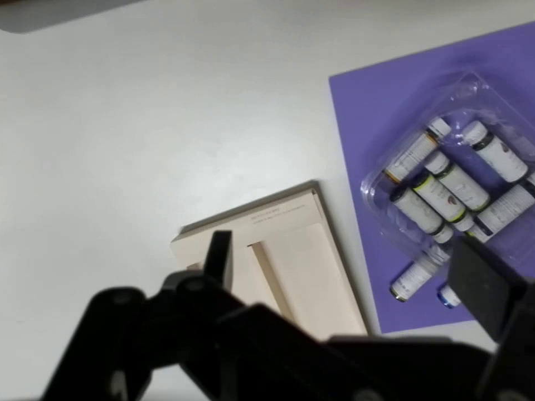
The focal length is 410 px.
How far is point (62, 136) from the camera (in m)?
0.484
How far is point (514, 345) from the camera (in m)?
0.087
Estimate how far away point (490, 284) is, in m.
0.133
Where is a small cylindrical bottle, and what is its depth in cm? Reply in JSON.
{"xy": [485, 142], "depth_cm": 41.5}
